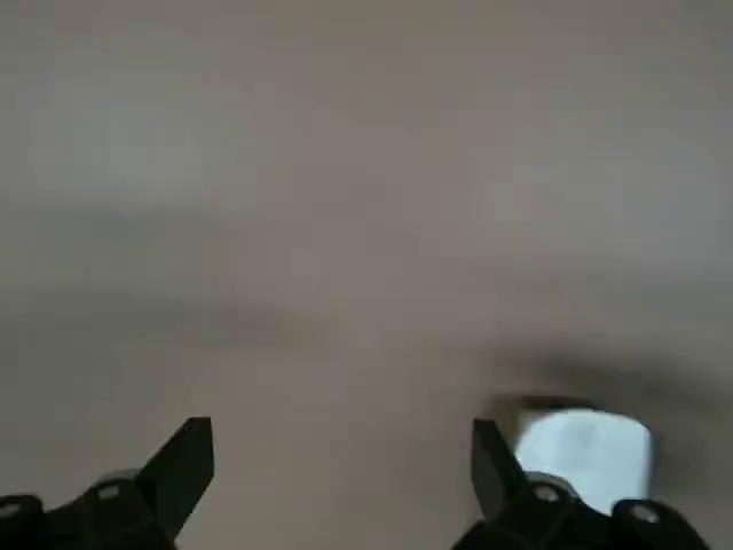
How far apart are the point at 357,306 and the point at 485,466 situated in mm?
258

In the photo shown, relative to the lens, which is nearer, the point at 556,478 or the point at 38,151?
the point at 556,478

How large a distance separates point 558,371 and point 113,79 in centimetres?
43.8

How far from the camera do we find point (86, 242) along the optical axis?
1.235ft

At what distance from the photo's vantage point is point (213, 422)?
0.40 meters

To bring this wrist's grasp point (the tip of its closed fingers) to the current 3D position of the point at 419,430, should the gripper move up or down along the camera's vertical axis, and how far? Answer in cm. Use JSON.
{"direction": "down", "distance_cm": 7.9}

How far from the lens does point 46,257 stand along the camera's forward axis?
1.246 ft

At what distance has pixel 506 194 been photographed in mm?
355

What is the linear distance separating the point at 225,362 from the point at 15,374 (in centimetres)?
19.5

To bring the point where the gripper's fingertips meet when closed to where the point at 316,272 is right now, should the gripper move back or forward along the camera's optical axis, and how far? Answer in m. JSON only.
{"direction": "forward", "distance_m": 0.215}

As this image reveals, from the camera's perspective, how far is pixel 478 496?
0.432ft

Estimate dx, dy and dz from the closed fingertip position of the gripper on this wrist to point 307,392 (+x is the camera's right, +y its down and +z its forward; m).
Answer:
(-0.045, 0.046, 0.231)

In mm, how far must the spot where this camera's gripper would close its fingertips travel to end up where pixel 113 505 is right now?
78

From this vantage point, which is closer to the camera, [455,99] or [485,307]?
[455,99]

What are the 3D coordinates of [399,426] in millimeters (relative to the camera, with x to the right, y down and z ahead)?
(27, 127, 388)

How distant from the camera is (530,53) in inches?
13.30

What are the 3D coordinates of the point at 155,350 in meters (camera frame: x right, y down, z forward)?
(-0.187, 0.060, 0.388)

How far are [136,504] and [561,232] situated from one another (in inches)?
13.61

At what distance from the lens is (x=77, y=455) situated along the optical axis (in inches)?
16.01

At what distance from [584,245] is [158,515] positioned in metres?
0.35

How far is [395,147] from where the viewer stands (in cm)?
35.3

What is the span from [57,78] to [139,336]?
221 millimetres

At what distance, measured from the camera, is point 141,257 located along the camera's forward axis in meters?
0.38

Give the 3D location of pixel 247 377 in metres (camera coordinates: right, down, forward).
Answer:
(-0.105, 0.084, 0.388)
